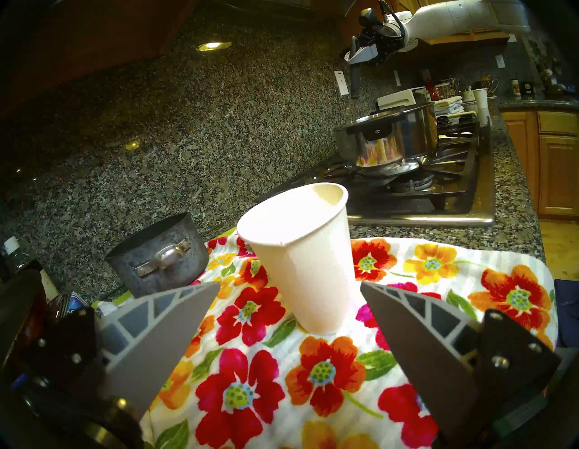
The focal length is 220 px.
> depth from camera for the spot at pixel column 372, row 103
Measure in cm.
Around 114.2 cm.
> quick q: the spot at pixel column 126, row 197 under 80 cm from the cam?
yes
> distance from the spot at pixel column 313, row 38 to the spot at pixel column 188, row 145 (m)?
Estimated: 0.740 m.
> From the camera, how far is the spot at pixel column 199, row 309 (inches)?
The spot at pixel column 199, row 309 sits about 3.8 in away.
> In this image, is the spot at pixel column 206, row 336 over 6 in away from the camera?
yes
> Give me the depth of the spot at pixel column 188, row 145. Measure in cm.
Estimated at 52.5 cm.
